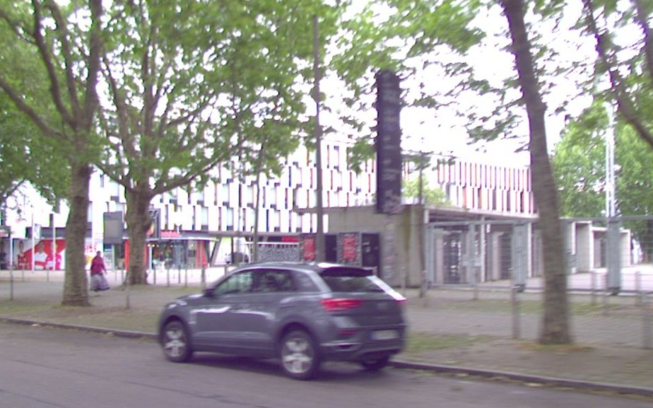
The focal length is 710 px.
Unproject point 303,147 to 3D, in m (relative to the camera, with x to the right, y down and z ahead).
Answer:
(-1.02, -2.43, 31.46)

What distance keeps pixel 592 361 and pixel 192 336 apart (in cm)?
572

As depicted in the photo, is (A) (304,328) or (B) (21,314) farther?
(B) (21,314)

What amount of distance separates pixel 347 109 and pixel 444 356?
1271cm

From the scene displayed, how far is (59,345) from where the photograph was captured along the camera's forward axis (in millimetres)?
13246

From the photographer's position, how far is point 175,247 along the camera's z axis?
75740 mm

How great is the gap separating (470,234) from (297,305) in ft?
74.2

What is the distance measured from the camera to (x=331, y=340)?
8.74m

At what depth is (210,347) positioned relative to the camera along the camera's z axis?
10132 millimetres

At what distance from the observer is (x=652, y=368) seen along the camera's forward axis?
9191 mm

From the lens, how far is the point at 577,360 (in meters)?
9.74

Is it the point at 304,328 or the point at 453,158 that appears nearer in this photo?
the point at 304,328

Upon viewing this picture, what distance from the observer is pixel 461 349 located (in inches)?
441

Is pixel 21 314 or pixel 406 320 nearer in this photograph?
pixel 406 320

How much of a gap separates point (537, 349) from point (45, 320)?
12.8m

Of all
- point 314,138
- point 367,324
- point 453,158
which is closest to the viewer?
point 367,324

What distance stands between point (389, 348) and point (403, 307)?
0.69 meters

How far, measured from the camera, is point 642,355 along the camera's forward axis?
10061mm

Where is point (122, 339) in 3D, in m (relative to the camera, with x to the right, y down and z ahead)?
(-4.31, 2.79, 14.78)

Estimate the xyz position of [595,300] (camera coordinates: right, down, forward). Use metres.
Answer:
(7.47, 2.62, 19.50)

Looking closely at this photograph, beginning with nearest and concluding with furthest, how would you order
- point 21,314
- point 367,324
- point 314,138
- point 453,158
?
point 367,324, point 21,314, point 453,158, point 314,138

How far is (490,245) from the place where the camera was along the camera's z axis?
1272 inches

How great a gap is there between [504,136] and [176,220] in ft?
192
